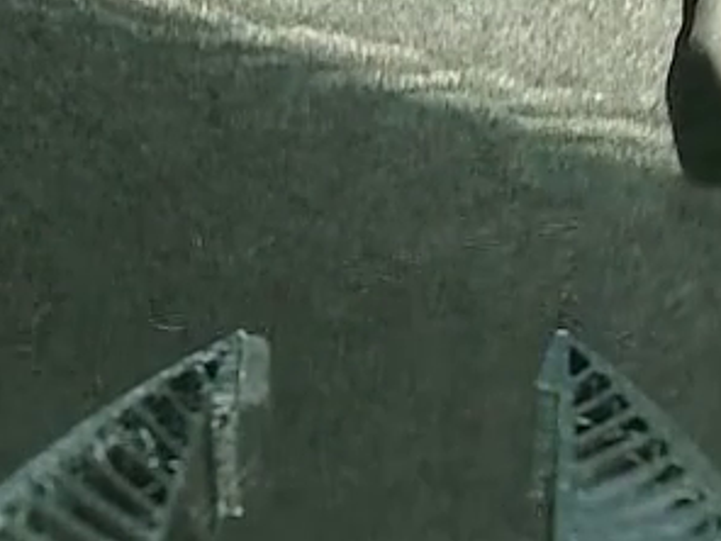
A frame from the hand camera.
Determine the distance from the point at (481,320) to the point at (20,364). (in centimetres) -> 12.2 centimetres.
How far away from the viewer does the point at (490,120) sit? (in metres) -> 0.288 metres.
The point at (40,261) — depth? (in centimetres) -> 28.5 centimetres.
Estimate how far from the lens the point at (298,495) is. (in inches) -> 11.8 inches.
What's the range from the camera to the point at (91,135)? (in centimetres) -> 28.2 centimetres.
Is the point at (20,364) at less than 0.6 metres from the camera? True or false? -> True.
